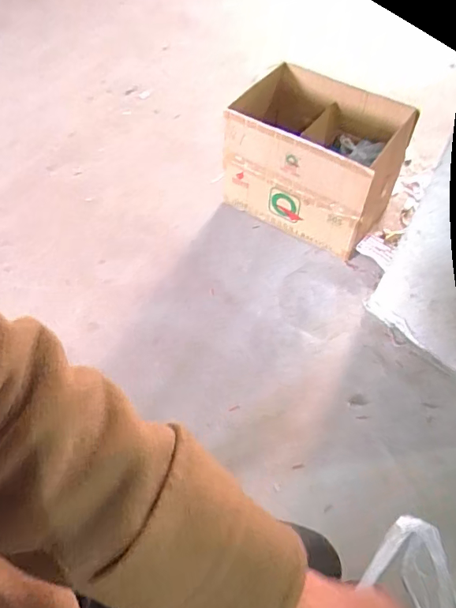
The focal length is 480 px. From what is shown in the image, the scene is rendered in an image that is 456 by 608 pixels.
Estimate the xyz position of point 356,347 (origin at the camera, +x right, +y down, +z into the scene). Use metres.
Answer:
(0.292, 0.097, 1.087)

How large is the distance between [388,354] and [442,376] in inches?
4.99

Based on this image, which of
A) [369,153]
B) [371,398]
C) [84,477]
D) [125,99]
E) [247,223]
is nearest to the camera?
[84,477]

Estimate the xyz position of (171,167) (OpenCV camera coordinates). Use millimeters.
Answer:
(-160, -387, 1367)

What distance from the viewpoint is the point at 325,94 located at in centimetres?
122.9

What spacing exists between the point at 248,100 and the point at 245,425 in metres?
0.763

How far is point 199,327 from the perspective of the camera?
43.83 inches

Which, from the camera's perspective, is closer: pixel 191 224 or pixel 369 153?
pixel 369 153

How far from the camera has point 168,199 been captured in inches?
51.85

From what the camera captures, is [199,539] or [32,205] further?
[32,205]

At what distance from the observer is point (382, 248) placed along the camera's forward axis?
1209 mm

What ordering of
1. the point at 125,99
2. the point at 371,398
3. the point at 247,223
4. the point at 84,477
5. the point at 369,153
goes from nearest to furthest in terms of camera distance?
the point at 84,477, the point at 371,398, the point at 369,153, the point at 247,223, the point at 125,99

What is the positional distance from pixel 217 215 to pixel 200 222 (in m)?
0.048

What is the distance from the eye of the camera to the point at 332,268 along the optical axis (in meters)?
1.213

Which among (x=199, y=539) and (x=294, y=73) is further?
(x=294, y=73)

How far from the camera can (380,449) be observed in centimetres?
95.2

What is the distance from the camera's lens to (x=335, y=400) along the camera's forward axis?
1026mm

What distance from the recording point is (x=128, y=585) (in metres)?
0.254

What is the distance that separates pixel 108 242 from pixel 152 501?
3.474 feet

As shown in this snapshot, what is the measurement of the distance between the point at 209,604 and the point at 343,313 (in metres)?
0.937

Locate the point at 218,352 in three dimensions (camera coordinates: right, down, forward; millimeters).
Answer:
(-22, 109, 1083)

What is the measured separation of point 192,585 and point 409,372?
0.901 metres

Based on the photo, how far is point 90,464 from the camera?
250 millimetres
